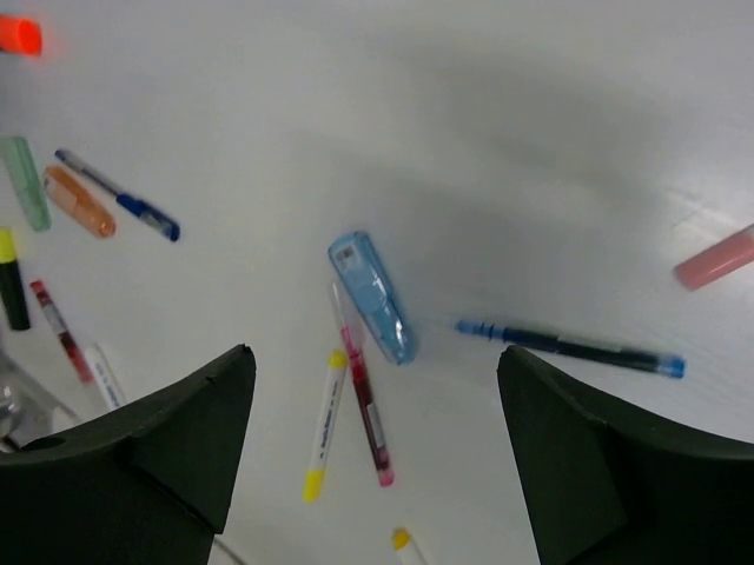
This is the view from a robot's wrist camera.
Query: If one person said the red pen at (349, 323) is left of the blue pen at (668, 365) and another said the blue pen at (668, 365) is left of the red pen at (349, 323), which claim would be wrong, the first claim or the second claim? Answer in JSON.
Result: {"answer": "the second claim"}
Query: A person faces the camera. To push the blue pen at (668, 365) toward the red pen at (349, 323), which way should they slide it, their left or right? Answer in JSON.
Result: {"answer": "right"}
